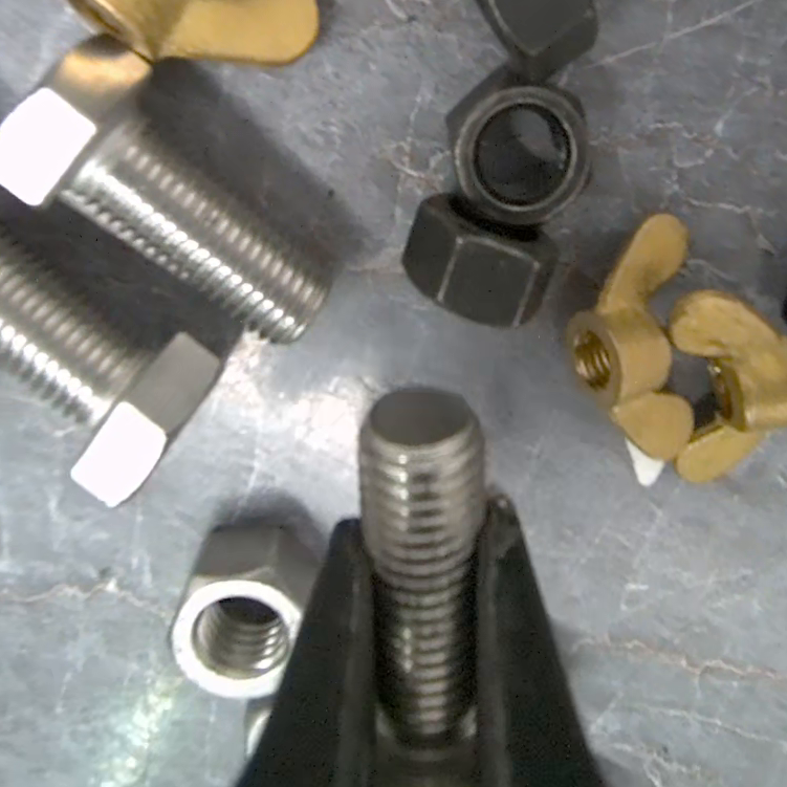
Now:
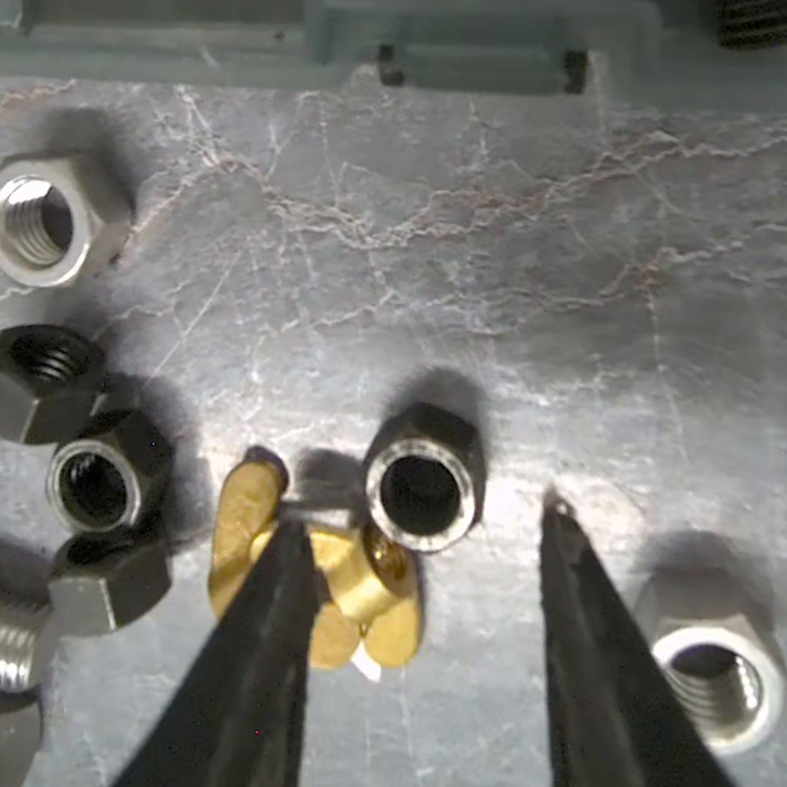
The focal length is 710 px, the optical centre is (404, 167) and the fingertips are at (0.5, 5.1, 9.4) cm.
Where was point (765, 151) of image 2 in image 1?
out of view
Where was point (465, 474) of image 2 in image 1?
out of view
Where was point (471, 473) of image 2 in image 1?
out of view
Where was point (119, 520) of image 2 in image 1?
[531, 204]
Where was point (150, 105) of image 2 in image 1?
out of view
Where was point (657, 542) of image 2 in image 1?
out of view
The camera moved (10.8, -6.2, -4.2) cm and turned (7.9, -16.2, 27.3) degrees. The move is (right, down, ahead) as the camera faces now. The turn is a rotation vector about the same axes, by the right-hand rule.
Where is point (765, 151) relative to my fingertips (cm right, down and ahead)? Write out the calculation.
Same point in image 1: out of view, so can't triangulate
Depth by eye: about 12.2 cm
Right of the camera = (x - centre x) * depth / focal length = (765 - 404) * 12.2 / 710 = 6.2 cm
Down from the camera = (y - centre y) * depth / focal length = (151 - 167) * 12.2 / 710 = -0.3 cm
Offset = (right, down, depth) - fingertips = (6.2, -0.3, 12.2) - (0.5, 5.1, 9.4) = (5.7, -5.4, 2.8) cm
Would closing now pinch that exact spot? no
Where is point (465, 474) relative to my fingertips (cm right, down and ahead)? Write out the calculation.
Same point in image 1: out of view, so can't triangulate
Depth by eye: about 12.6 cm
Right of the camera: about 1.1 cm
Down from the camera: about 5.1 cm
Offset = (right, down, depth) - fingertips = (1.1, 5.1, 12.6) - (0.5, 5.1, 9.4) = (0.6, 0.0, 3.2) cm
Would closing now pinch that exact spot? no
